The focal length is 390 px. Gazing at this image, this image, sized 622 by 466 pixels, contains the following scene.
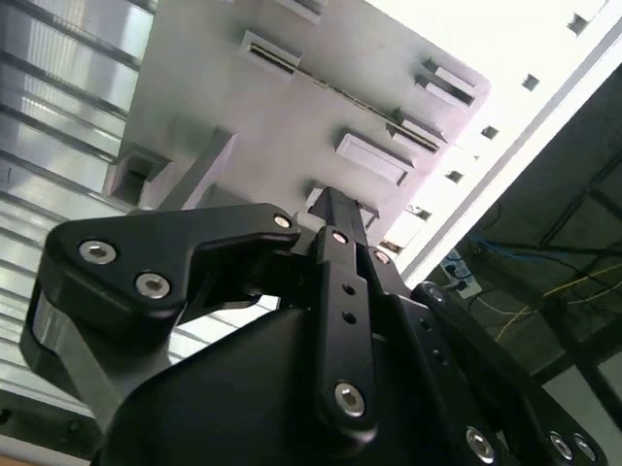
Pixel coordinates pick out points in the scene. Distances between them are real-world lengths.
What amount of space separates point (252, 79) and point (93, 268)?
21.9 centimetres

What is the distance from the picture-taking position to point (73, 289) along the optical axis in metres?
0.068

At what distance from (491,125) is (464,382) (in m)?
0.244

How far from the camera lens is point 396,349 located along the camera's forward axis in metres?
0.093

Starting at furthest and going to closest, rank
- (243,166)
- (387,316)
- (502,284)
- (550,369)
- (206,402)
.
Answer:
(550,369) → (502,284) → (243,166) → (387,316) → (206,402)

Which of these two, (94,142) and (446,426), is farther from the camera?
(94,142)

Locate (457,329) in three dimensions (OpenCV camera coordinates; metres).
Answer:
(0.042, 0.028, 0.109)

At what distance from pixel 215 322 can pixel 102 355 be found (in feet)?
1.118

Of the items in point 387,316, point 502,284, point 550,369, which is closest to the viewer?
point 387,316

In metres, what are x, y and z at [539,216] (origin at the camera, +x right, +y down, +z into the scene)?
(0.727, -0.044, 1.206)

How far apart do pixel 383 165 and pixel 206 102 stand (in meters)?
0.133

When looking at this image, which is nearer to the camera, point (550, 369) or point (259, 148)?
point (259, 148)

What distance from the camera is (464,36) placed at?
0.810 feet

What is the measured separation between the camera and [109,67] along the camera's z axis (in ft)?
0.873

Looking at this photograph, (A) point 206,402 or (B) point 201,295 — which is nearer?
(A) point 206,402

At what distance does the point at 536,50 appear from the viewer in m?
0.250

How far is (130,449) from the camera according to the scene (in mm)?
50

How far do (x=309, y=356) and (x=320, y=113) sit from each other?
22.2 centimetres

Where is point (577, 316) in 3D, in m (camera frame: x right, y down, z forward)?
(0.986, 0.320, 1.400)

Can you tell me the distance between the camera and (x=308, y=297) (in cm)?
10.0

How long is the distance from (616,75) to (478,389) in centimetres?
124.0

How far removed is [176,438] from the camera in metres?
0.054

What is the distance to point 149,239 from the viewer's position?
8.3cm
